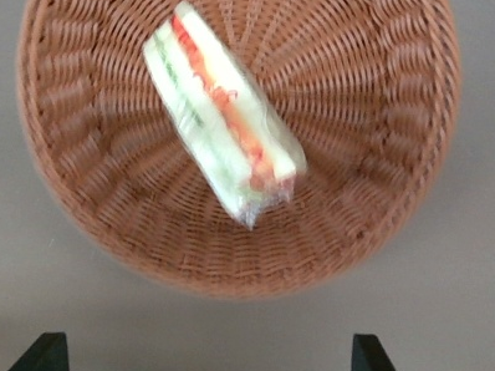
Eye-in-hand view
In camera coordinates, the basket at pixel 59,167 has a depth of 343 mm.
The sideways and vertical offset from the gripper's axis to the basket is 123 mm left and 35 mm up.
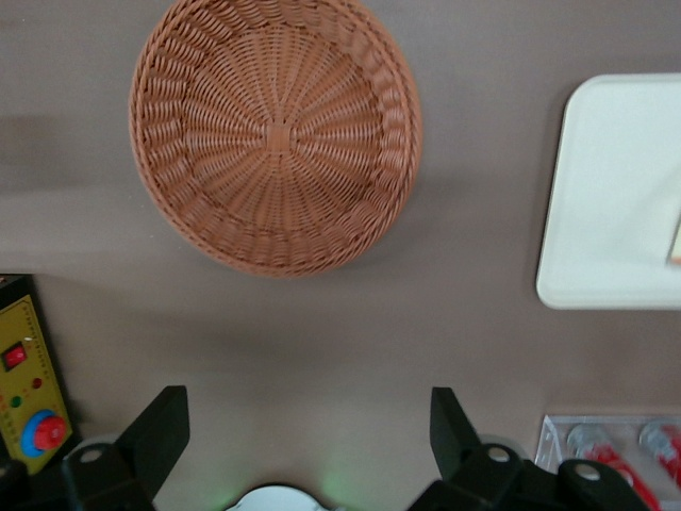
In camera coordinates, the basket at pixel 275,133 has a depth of 451 mm.
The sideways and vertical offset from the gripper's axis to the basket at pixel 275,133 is 61 mm left and 142 mm up.
